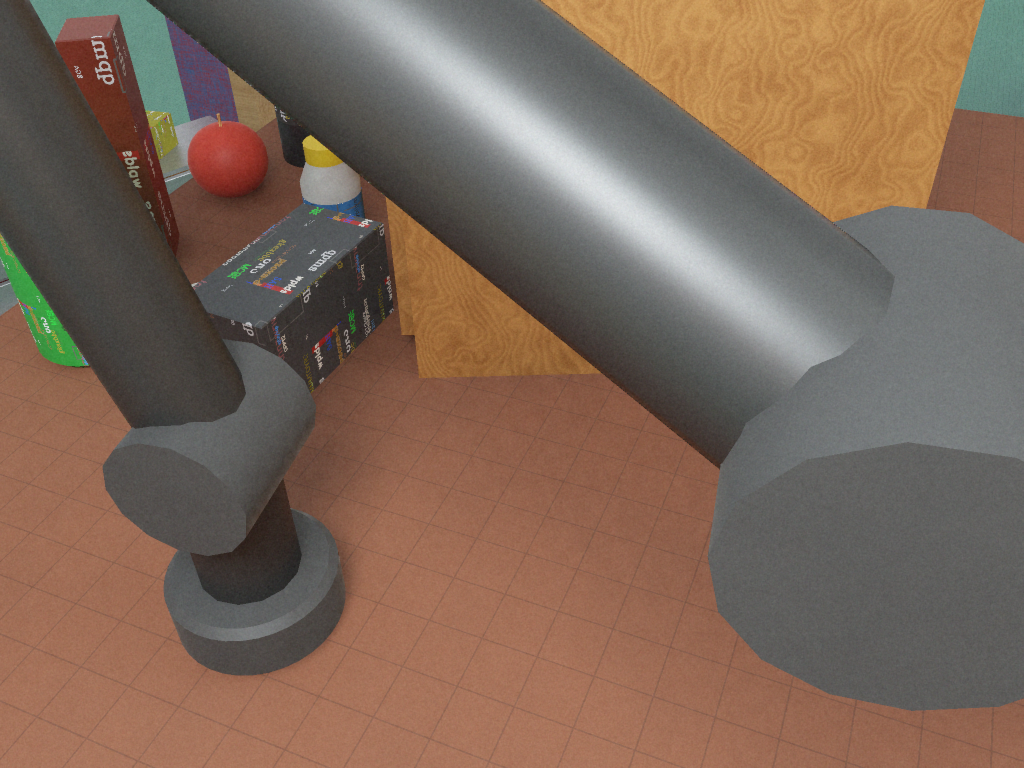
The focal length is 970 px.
The box at x=304, y=290 has a depth from the camera of 58.5 cm.
The distance from the camera to the spot at pixel x=603, y=585 comes out to 49.9 cm.
The depth at the spot at pixel x=329, y=716 is 44.4 cm.
The actual distance between the box at x=304, y=290 and the spot at pixel x=302, y=762 is close to 27.6 cm.
